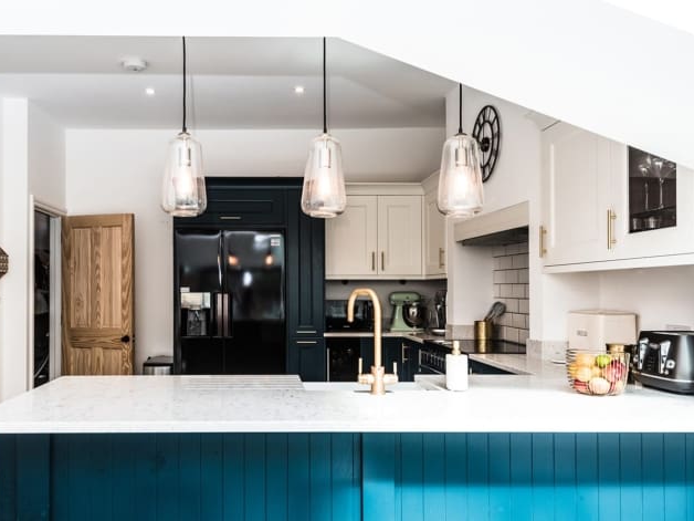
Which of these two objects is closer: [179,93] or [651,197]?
[651,197]

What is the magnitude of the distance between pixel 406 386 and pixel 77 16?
184 cm

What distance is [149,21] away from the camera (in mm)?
1744

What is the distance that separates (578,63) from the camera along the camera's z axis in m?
1.74

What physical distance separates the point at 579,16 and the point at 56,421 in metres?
1.77

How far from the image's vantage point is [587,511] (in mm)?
2024

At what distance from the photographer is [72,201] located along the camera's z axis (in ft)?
18.7

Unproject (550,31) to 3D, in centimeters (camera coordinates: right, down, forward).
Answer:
(52, -58, 161)

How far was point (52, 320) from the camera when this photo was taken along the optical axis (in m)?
5.54

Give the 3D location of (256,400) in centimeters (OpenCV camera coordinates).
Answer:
(-30, 47, 214)

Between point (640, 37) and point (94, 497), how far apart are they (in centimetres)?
205

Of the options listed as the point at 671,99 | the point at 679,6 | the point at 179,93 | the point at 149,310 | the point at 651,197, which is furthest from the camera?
the point at 149,310

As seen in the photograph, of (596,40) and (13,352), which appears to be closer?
(596,40)

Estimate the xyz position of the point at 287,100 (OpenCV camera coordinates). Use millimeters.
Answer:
(-459, -1244, 4907)

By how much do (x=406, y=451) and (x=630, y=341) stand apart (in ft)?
4.99

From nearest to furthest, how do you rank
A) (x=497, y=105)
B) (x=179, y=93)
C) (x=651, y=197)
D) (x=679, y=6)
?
(x=679, y=6) < (x=651, y=197) < (x=497, y=105) < (x=179, y=93)

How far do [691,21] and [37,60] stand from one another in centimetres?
384

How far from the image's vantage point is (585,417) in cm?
185

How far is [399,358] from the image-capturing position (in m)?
5.36

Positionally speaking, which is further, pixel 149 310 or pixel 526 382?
pixel 149 310

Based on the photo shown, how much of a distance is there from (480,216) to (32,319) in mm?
3439

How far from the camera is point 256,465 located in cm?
202

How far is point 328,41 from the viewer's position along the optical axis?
3646mm
